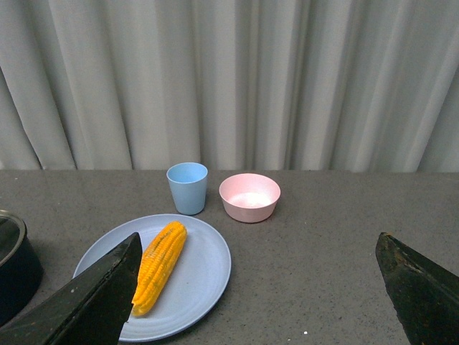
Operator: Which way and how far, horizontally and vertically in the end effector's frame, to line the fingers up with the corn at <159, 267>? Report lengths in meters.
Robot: 0.105 m to the left; 0.234 m down
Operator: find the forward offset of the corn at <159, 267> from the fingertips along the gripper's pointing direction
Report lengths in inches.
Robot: 7.9 in
